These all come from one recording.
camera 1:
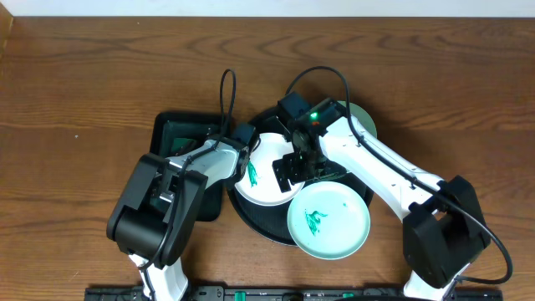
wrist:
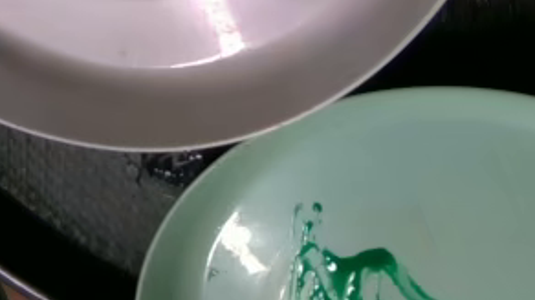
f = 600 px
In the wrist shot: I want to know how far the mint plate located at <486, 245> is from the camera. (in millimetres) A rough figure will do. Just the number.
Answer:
175
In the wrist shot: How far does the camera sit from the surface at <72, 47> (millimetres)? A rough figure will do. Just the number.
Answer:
173
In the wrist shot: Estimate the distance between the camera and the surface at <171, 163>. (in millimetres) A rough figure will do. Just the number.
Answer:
197
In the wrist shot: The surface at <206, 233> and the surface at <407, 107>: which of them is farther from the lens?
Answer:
surface at <206, 233>
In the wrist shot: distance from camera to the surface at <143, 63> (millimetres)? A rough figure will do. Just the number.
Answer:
172
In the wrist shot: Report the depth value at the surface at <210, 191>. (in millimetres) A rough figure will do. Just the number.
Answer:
174
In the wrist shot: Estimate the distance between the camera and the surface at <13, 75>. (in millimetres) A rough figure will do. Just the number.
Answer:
175
